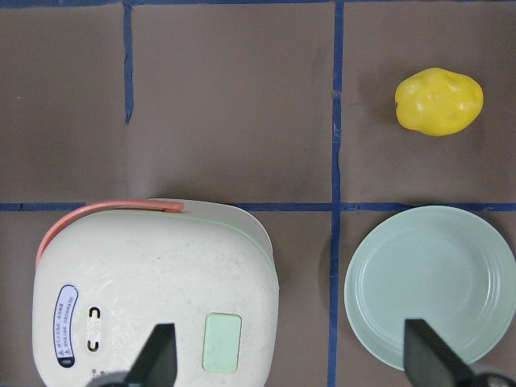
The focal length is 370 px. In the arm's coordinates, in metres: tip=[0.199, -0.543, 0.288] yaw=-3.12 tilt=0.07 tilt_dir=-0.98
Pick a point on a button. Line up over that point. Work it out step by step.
Button: at (222, 328)
Going straight down, the gripper lands at: (279, 233)
Error right in the image ≈ -0.044 m
Error up in the image ≈ -0.042 m
Image right, in the arm's axes = (cos(yaw), sin(yaw)) = (cos(-3.12), sin(-3.12)) = (-1.000, -0.022)
Image up, in the arm's axes = (-sin(yaw), cos(yaw)) = (0.022, -1.000)
Move = error right · image right + error up · image up = -0.044 · (-1.000, -0.022) + (-0.042) · (0.022, -1.000) = (0.043, 0.043) m
Target = tip + move = (0.199, -0.543) + (0.043, 0.043) = (0.242, -0.500) m
Length of the move = √(0.043² + 0.043²) = 0.061 m
Lined up before moving (within 0.02 m)? 0.061 ≥ 0.02, so no
